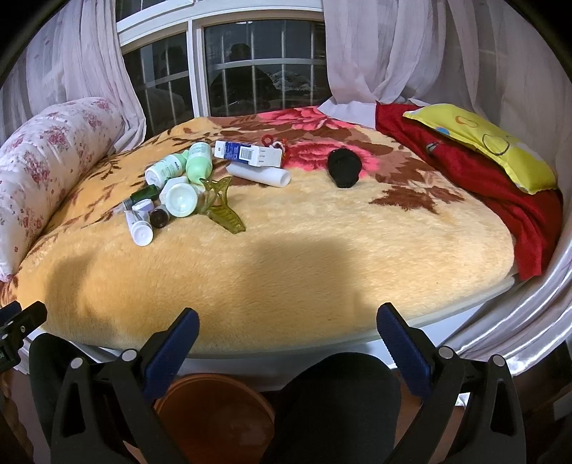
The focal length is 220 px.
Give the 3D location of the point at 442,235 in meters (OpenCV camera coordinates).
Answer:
(0.165, -0.013, 0.194)

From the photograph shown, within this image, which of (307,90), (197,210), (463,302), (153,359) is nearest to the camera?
(153,359)

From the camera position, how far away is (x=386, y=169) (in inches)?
15.09

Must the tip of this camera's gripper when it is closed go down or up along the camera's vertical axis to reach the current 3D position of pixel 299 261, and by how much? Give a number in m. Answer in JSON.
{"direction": "up", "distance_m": 0.025}

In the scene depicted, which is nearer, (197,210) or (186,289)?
(186,289)

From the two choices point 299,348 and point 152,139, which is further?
point 152,139

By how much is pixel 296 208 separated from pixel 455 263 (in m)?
0.187

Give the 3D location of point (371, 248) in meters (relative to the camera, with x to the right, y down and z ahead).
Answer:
(0.075, 0.001, 0.187)

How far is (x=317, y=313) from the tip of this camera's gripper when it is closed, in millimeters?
40

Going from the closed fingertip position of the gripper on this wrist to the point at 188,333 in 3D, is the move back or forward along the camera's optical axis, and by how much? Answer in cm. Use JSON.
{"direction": "back", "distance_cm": 3.7}

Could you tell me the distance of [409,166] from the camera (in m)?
0.397

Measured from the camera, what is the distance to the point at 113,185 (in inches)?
13.93

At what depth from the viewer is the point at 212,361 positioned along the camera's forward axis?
11.14 inches

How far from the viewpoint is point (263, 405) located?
0.950ft

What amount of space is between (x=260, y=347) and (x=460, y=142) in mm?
537

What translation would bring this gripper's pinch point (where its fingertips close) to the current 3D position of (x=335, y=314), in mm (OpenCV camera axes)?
(35, 14, 31)

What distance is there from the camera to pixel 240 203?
28.6 centimetres

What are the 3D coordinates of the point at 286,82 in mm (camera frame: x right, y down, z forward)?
(-7, -624, 662)

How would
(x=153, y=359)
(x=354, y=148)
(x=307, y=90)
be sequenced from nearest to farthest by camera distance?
(x=153, y=359) → (x=354, y=148) → (x=307, y=90)

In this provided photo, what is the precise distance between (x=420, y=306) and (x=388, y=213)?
0.357ft

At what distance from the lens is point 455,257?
0.175 metres

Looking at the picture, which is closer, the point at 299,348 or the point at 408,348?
the point at 408,348

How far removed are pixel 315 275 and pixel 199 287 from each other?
94mm

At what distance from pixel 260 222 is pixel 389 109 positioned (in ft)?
1.944

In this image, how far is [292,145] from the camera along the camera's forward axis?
0.451 meters

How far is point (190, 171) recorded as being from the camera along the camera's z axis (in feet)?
1.093

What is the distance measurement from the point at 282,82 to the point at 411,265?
815 millimetres
